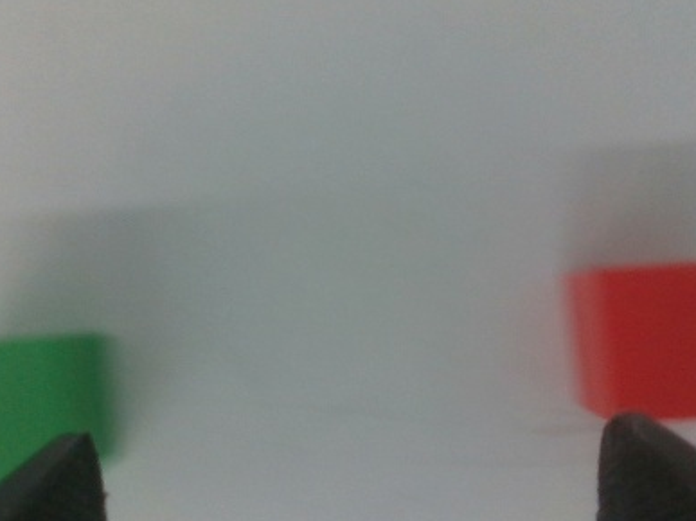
distance between the surface at 434,381 and the surface at 78,239 = 6 inches
distance between the surface at 651,191 and the surface at 22,295 = 10 inches
distance between the surface at 608,264 and the surface at 119,415 = 8 inches
distance from camera to the surface at 22,295 = 13 inches
depth to the surface at 119,415 = 13 inches
depth reading for the surface at 608,264 = 12 inches
